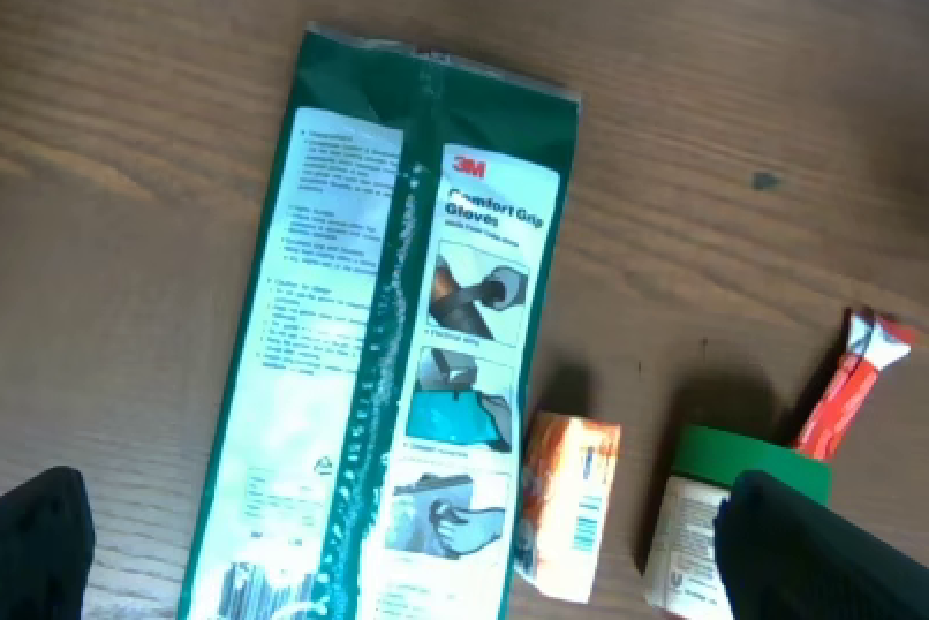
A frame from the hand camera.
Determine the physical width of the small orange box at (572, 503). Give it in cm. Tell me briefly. 3 cm wide.
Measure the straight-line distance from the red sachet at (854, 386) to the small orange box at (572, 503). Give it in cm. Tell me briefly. Approximately 17 cm.
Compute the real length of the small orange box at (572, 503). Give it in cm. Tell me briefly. around 8 cm
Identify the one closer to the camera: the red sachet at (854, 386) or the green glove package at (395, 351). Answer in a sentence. The closer one is the green glove package.
